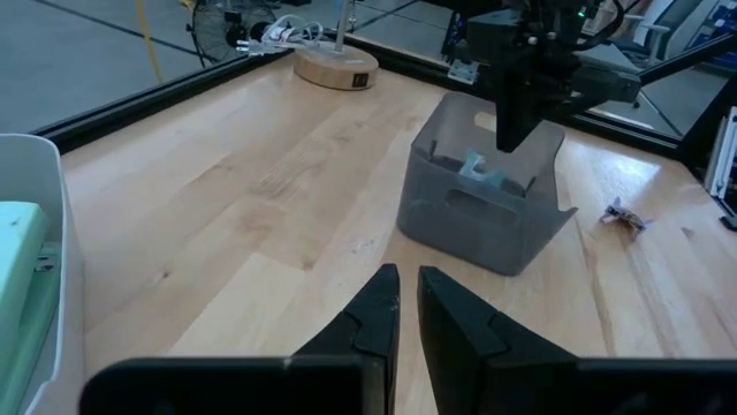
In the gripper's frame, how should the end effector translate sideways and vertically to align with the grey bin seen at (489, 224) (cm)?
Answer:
It's 8.4 centimeters right and 5.6 centimeters down.
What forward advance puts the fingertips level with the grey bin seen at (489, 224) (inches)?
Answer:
Looks like 7.1 inches.
